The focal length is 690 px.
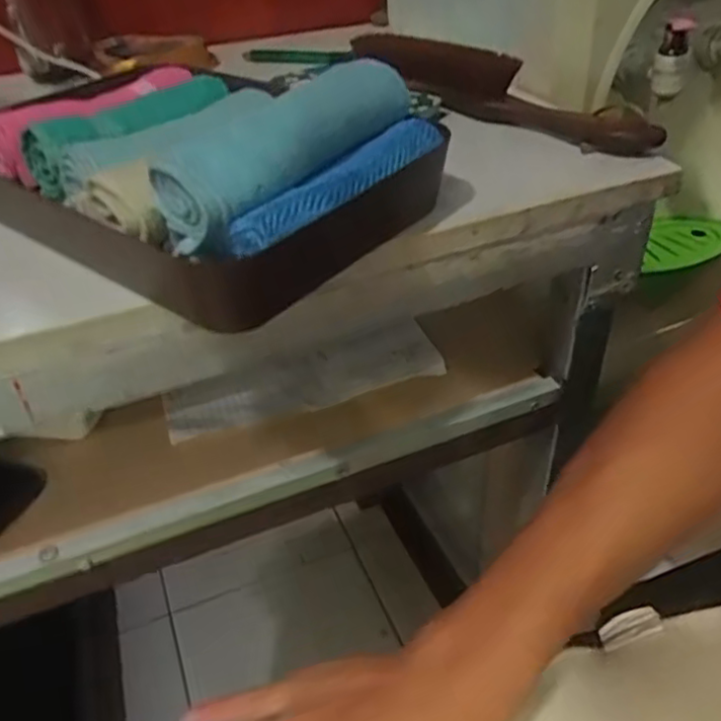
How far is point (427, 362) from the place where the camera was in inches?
20.71

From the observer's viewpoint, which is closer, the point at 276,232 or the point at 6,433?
the point at 276,232

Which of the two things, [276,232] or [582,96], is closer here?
[276,232]

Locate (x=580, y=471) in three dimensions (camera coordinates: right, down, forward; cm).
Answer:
(10.5, 5.3, 32.8)

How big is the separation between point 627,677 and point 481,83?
0.395 meters

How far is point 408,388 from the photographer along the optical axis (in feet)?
1.697

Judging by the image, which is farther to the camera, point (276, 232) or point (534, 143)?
point (534, 143)

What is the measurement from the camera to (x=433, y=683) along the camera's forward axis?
29.6 centimetres

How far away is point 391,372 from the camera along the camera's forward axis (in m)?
0.516

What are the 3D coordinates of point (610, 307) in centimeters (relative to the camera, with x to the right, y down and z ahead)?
(17.5, -3.7, 48.0)

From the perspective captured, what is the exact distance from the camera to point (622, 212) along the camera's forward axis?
421mm

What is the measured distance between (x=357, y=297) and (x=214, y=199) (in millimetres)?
110

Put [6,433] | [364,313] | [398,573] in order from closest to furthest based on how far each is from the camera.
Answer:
[6,433] → [364,313] → [398,573]

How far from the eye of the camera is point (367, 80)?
0.366 m

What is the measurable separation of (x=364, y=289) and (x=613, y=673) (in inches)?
8.78

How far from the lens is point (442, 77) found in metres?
0.510

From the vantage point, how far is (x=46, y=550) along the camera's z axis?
1.335 ft

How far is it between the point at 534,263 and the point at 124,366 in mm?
242

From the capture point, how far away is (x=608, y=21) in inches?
19.68

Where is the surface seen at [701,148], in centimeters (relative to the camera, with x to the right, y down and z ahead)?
(33.2, -20.6, 66.8)

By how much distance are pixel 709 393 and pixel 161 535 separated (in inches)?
12.48

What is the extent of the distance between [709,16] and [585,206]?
0.335 metres

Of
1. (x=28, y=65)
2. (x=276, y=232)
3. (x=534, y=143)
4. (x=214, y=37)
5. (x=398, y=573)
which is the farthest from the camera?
(x=398, y=573)
